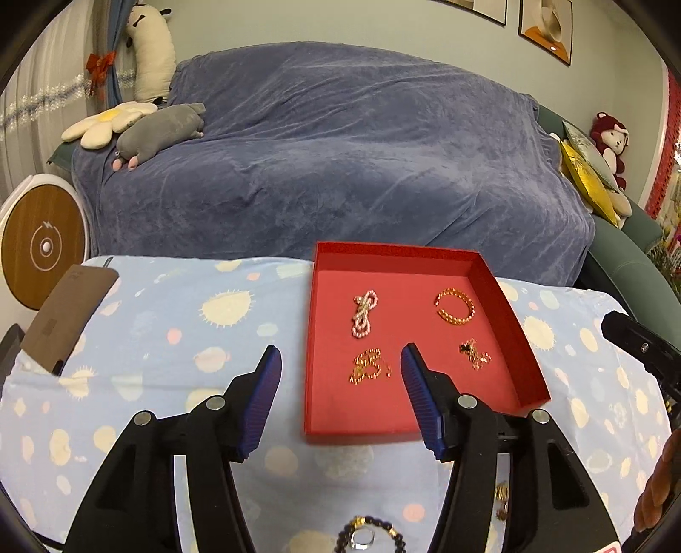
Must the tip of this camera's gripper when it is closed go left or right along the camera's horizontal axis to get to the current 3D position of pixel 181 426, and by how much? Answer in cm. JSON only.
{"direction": "left", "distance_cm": 5.2}

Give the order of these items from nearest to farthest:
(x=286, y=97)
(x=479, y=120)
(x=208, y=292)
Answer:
(x=208, y=292) → (x=286, y=97) → (x=479, y=120)

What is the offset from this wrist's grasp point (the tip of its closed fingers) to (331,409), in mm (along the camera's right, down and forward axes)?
(-9, 81, 98)

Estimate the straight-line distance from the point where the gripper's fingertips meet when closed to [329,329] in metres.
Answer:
0.169

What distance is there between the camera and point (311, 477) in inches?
7.06

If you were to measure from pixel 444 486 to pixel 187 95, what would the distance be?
1.652 m

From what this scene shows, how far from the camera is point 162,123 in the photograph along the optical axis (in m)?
0.713

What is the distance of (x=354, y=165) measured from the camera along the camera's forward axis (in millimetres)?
722

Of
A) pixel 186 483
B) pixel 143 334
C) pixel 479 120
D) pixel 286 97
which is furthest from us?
pixel 479 120

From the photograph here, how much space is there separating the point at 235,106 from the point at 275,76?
233 millimetres

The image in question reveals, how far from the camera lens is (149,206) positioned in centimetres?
69.5

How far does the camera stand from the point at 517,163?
91.0cm

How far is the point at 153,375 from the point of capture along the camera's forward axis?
0.719 ft

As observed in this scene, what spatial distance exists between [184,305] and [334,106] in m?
0.978

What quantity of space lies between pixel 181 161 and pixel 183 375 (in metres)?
0.802

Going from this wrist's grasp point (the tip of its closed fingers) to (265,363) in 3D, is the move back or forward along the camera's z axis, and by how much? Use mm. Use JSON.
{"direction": "back", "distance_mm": 29}

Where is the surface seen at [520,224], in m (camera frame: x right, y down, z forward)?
(0.624, -0.215, 0.750)

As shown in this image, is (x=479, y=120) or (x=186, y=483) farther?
(x=479, y=120)

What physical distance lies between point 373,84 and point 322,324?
3.596ft

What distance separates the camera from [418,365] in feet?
0.325

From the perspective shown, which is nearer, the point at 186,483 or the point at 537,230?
the point at 186,483

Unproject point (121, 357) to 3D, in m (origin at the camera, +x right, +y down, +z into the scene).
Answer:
(-0.262, 0.085, 0.224)

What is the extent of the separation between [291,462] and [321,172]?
2.305 feet

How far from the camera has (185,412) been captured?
20.2cm

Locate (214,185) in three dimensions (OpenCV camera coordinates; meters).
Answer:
(-0.385, -0.303, 0.691)

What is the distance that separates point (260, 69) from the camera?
2.994ft

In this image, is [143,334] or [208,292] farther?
[208,292]
